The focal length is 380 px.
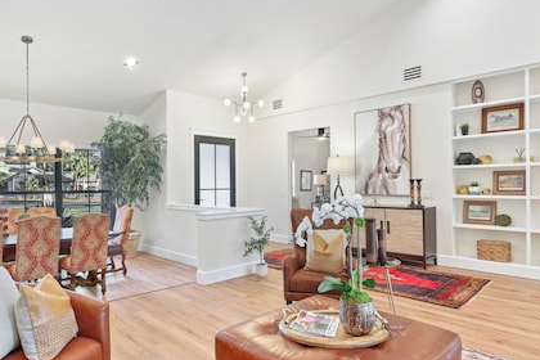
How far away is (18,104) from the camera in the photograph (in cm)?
586

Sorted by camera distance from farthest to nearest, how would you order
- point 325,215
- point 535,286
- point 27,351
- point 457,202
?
point 457,202 → point 535,286 → point 325,215 → point 27,351

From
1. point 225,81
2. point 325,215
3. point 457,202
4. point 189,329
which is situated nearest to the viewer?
point 325,215

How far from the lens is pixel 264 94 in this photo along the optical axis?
25.8 ft

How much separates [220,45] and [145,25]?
1.23 m

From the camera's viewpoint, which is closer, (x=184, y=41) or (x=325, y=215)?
(x=325, y=215)

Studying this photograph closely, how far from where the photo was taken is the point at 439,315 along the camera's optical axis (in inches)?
146

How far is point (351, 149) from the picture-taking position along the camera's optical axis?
6671mm

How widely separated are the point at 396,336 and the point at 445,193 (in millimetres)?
4126

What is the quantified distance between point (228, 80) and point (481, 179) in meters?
4.38

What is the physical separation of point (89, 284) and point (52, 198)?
2656mm

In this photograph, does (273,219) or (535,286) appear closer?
(535,286)

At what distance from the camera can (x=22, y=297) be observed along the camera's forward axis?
1.81m

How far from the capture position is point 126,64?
5532 millimetres

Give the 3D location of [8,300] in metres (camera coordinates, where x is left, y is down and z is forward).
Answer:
(1.39, 0.64, 1.90)

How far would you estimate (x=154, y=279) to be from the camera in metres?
4.97

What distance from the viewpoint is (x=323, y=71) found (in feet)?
22.8

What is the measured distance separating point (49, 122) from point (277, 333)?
5907 millimetres

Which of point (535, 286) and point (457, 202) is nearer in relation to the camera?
point (535, 286)

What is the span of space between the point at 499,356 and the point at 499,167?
3.26m

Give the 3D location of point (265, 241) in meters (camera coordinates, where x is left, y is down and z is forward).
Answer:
(0.08, 0.85, 5.20)

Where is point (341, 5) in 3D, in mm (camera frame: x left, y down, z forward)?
(-1017, -2535, 5570)

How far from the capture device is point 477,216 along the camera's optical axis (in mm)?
5589
